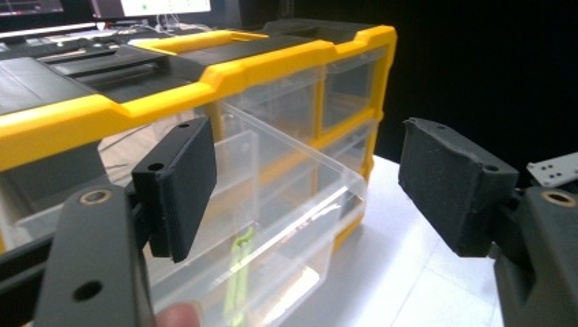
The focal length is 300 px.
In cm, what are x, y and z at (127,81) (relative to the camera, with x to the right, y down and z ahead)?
(-10.8, -5.5, 19.6)

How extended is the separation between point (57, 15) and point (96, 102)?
1599 millimetres

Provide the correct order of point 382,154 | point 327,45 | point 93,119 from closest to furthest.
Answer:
point 93,119, point 327,45, point 382,154

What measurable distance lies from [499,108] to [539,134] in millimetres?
77

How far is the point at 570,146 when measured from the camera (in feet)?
1.622

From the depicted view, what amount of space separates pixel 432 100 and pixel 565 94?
0.702 ft

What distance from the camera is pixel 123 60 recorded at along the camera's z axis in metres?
0.209

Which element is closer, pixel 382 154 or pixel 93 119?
pixel 93 119

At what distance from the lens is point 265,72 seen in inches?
8.51

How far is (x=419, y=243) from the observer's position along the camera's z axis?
1.569 ft

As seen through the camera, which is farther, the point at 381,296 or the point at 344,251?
the point at 344,251

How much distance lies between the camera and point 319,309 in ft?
1.248

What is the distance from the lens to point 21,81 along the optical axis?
0.169 meters

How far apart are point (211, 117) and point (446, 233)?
0.502 ft

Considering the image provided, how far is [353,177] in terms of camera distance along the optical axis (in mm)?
128

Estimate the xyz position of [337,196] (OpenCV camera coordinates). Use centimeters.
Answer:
(2.0, 1.4, 12.4)

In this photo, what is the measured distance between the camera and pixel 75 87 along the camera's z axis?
0.158 meters
